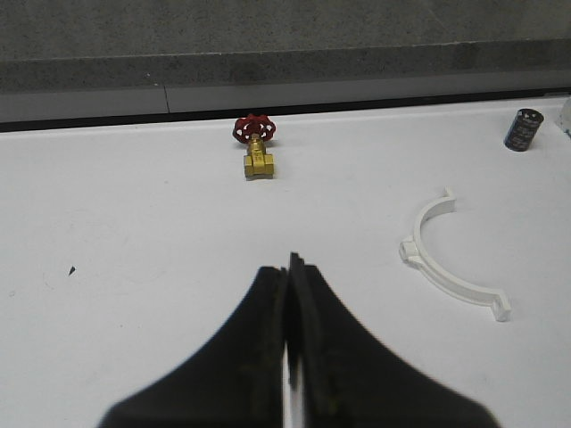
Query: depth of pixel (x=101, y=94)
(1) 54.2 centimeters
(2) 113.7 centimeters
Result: (1)
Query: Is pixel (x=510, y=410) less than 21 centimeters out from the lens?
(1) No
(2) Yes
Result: (1)
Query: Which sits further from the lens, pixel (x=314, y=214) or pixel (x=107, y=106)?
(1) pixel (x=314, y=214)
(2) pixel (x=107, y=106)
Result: (2)
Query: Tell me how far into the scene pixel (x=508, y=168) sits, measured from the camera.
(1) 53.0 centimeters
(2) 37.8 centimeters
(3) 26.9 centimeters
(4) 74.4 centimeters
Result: (1)
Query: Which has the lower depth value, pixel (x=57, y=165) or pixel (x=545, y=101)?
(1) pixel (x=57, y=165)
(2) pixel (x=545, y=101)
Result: (1)
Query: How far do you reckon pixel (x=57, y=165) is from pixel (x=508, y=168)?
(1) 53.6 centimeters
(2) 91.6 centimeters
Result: (1)
